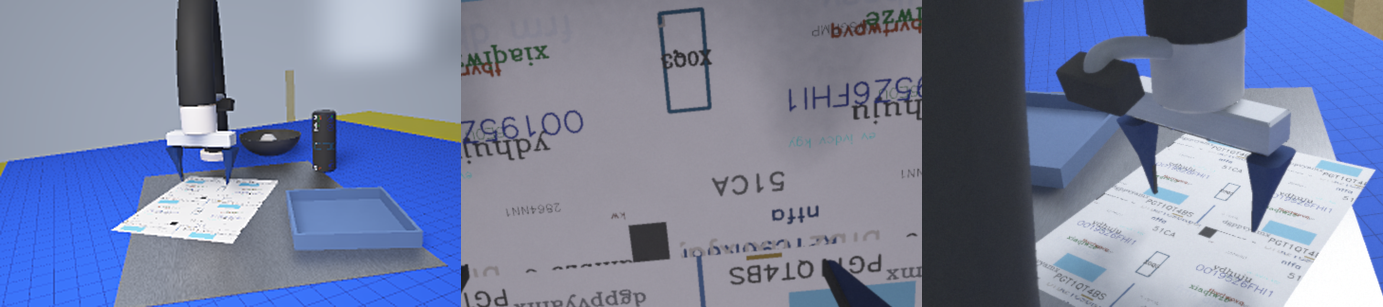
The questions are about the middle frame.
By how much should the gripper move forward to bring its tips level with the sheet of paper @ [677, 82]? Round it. Counting only the direction the gripper points, the sheet of paper @ [677, 82] is ahead of the jaw tips by 0.03 m.
